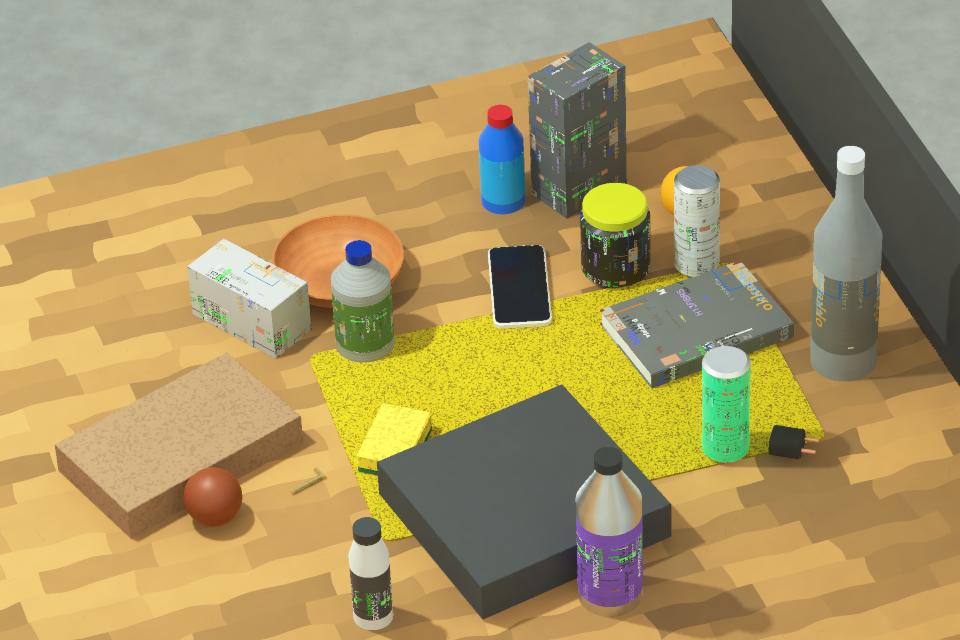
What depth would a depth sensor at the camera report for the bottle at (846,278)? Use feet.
13.7

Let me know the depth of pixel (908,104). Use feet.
19.9

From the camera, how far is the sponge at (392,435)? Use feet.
13.8

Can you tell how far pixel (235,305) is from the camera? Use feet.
14.2

